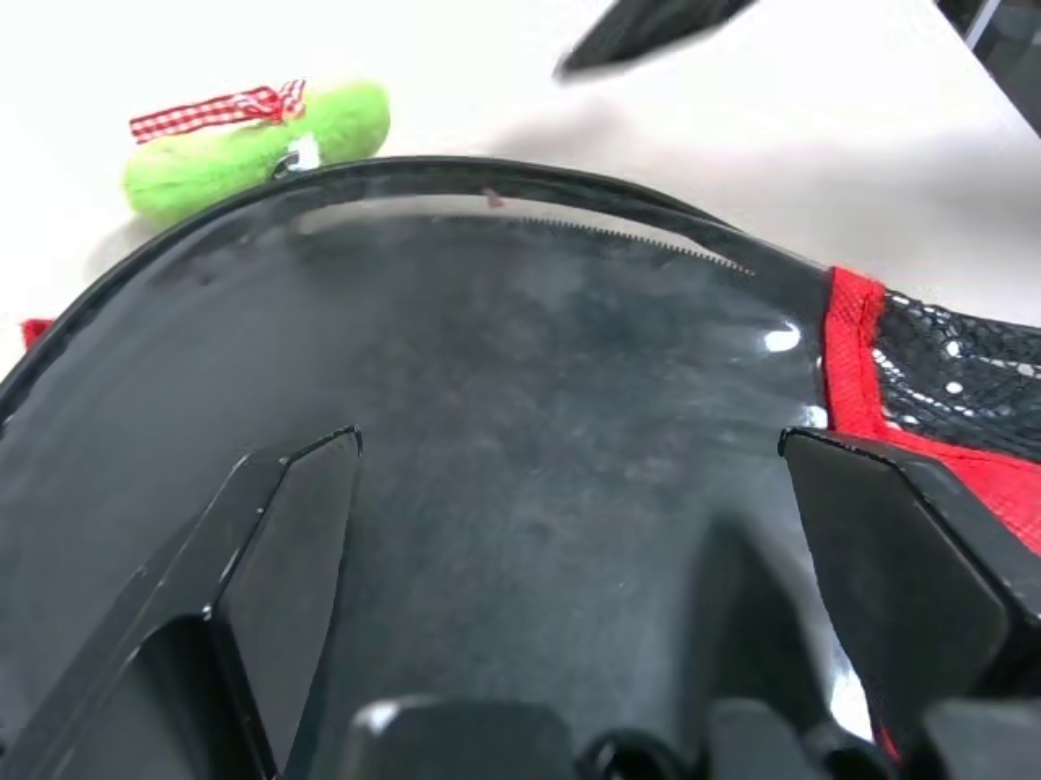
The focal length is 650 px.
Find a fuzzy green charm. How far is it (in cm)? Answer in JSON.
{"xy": [179, 174], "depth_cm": 17.0}
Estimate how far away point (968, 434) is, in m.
0.12
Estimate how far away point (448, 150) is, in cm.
21.6
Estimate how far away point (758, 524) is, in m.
0.11
